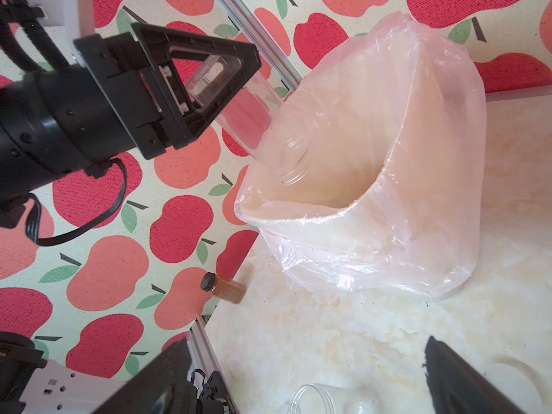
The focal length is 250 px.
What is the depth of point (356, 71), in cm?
29.4
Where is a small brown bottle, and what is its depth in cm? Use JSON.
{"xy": [227, 289], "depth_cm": 64.0}
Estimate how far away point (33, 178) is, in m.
0.145
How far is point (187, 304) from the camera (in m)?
0.749
